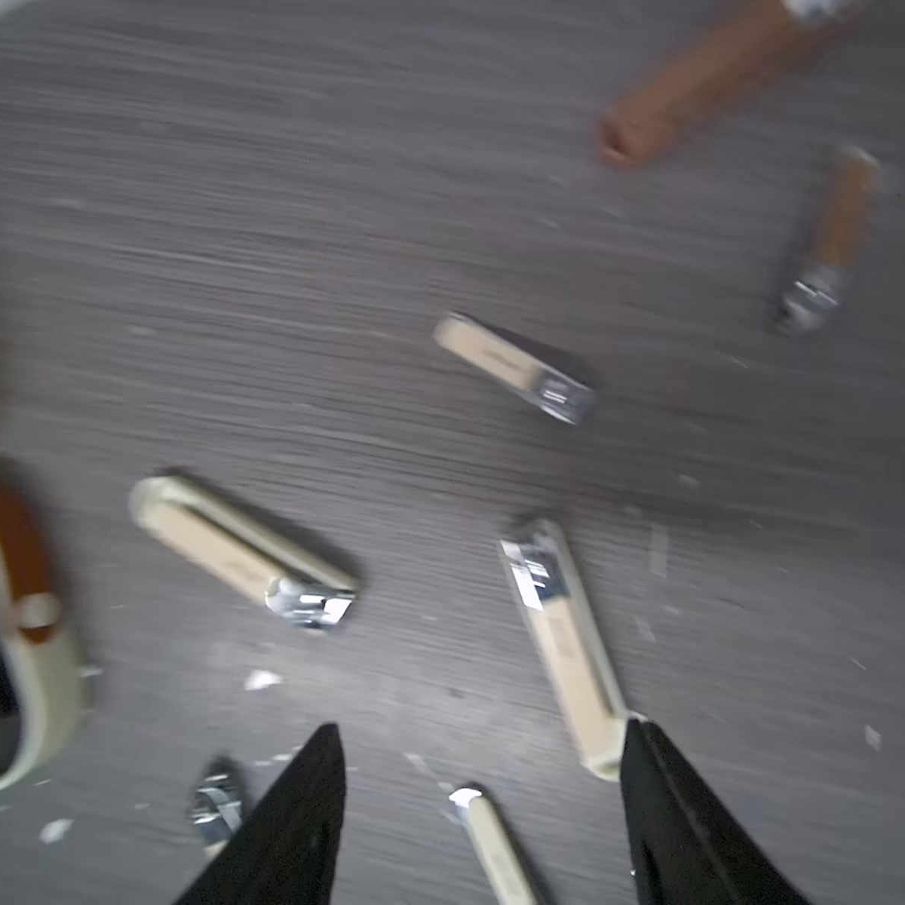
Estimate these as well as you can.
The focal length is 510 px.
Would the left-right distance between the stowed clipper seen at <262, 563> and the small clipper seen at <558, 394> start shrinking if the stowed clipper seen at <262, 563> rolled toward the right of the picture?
yes
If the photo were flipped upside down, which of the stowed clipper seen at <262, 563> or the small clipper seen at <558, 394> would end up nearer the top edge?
the stowed clipper
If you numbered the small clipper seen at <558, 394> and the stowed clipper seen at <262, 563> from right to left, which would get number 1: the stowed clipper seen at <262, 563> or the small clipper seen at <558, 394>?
the small clipper
